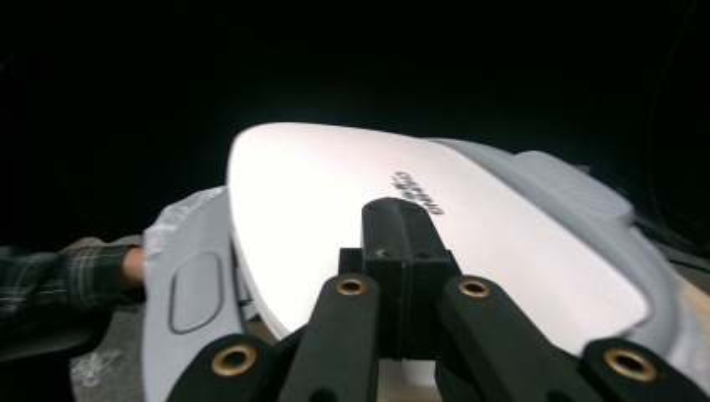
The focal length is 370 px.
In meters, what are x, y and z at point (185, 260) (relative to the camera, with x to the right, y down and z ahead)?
(-0.079, 0.028, 0.170)

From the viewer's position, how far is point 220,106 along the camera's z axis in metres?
1.076

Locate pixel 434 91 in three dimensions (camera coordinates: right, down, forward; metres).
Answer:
(0.257, -0.351, 1.167)

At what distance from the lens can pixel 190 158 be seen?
1.168 meters

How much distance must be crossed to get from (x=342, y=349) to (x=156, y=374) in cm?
9.3

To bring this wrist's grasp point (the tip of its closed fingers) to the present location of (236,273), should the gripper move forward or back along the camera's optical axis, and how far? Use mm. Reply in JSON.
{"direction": "forward", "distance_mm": 48}

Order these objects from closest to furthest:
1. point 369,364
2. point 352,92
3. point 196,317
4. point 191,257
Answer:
1. point 369,364
2. point 196,317
3. point 191,257
4. point 352,92

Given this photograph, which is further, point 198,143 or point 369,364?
point 198,143

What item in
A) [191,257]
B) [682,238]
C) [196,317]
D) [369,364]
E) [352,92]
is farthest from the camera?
[682,238]

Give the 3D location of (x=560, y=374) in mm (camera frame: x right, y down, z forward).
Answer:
(29, 24, 50)

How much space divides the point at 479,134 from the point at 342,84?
54.4 centimetres

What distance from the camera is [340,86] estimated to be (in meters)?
1.094

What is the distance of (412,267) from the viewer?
7.8 cm

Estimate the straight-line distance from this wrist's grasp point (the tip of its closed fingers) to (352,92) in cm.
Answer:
105.5

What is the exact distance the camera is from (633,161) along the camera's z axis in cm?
142.3

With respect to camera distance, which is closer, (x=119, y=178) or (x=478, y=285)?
(x=478, y=285)

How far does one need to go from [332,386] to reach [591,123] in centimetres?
165.6

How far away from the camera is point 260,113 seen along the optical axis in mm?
1106

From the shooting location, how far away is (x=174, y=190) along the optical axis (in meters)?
1.235

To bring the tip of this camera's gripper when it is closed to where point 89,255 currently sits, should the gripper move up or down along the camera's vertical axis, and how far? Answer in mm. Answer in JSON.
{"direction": "down", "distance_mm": 54}

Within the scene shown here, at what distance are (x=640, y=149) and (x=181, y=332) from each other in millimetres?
1721

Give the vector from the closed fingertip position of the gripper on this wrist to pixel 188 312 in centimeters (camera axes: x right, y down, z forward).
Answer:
(-7.5, 3.8, 3.1)

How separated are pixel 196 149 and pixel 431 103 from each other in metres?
0.769

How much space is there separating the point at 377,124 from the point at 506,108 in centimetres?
46.4

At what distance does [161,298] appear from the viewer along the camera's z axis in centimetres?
15.5

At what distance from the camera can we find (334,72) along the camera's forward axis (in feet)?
3.495
